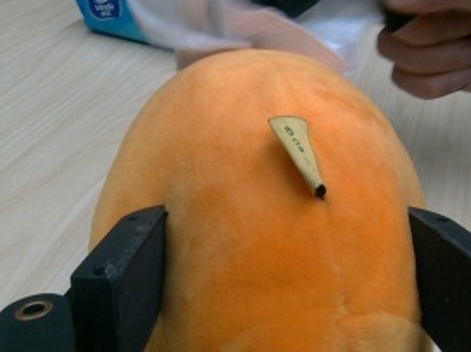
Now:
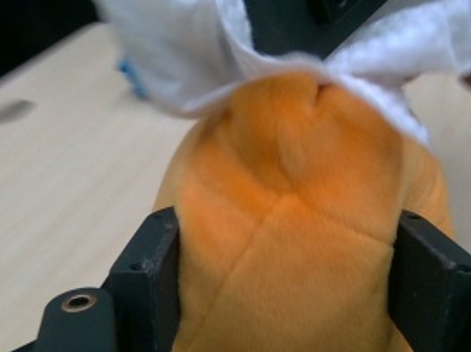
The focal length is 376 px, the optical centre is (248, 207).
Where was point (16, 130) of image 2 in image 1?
out of view
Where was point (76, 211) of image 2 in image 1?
[9, 136]
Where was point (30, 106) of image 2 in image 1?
out of view
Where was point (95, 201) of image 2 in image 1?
[33, 128]
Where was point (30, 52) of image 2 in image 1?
out of view
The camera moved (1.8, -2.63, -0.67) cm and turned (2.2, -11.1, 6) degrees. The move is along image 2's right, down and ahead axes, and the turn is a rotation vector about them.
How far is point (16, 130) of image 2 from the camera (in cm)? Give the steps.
Match in image 1: out of view, so can't triangulate
Estimated depth ~ 39.4 cm
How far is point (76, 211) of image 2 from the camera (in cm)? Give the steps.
Match in image 1: (9, 136)
Lens distortion: small
Corrected for the turn = (9, 136) rotated by (-2.2, 11.1, -6) degrees = (97, 176)
Parallax in y = 176 - 211 = -35 px
Pixels from centre = 176 - 207 = -31 px
Depth = (focal length * move down - pixels from centre * move ahead) / parallax = (376 * (-2.63) - (-31) * (-0.67)) / (-35) = (-988.88 - 20.77) / (-35) = -1009.65 / (-35) = 28.8 cm
